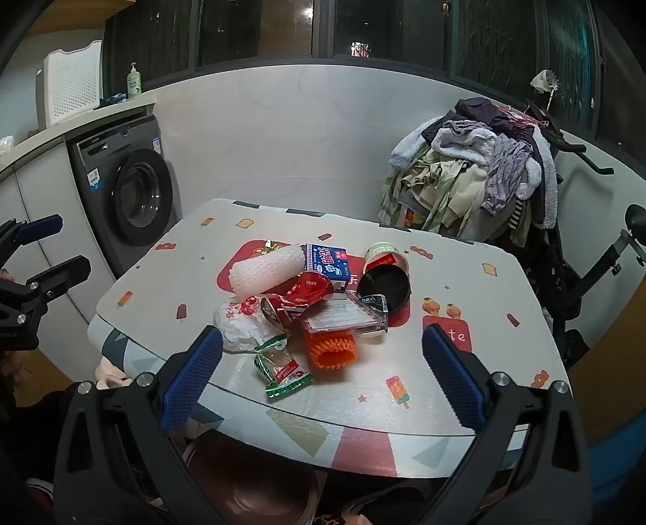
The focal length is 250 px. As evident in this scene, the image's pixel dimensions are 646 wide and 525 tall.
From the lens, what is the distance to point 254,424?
26.7 centimetres

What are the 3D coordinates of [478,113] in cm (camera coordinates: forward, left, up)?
(80.2, -68.5, 64.1)

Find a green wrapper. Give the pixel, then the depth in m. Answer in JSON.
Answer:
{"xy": [282, 369], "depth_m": 0.315}

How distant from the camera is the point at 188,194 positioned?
1309 millimetres

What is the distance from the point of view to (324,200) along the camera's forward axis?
4.447 ft

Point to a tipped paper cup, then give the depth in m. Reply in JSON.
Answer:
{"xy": [379, 248], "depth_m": 0.449}

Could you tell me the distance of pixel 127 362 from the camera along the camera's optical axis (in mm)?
305

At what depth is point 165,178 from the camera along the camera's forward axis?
3.626ft

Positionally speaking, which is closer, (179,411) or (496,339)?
(179,411)

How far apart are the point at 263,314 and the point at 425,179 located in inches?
30.77

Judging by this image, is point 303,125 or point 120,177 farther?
point 303,125

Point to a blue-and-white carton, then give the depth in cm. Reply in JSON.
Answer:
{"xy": [329, 262], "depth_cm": 45.4}

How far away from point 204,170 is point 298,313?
4.076 feet

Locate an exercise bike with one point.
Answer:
[596, 273]

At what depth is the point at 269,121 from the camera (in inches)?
42.70

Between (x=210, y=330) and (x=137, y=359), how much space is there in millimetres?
369

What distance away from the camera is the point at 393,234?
63.1 cm

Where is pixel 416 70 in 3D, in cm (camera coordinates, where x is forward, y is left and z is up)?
(97.8, -49.8, 100.6)

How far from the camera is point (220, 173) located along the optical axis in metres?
1.244

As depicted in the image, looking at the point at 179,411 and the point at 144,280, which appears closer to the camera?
the point at 179,411

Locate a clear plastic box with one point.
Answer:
(347, 319)

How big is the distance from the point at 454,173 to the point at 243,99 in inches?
40.15

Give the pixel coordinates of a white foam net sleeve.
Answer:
(268, 268)
